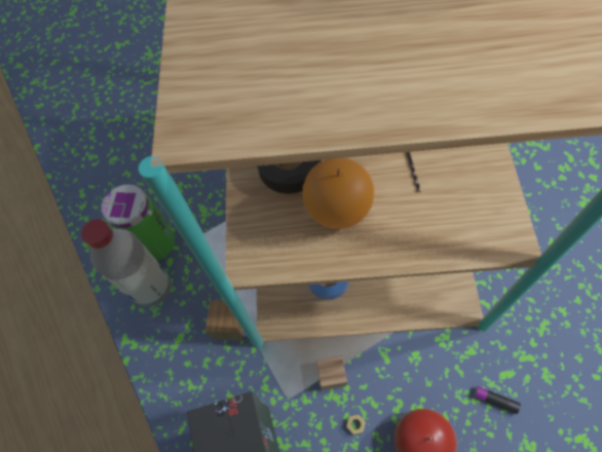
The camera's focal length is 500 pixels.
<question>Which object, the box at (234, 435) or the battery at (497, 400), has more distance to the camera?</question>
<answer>The battery</answer>
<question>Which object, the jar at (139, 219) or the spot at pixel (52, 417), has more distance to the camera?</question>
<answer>The spot at pixel (52, 417)</answer>
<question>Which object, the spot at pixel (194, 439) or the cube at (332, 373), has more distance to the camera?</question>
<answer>The cube at (332, 373)</answer>
